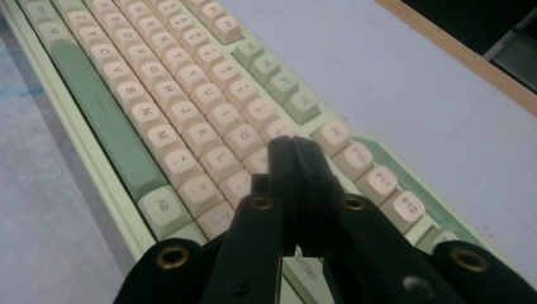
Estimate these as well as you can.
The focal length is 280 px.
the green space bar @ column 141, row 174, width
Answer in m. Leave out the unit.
0.017
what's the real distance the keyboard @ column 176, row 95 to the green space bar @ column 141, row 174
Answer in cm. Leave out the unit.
5.4
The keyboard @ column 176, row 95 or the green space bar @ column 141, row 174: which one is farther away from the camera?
keyboard
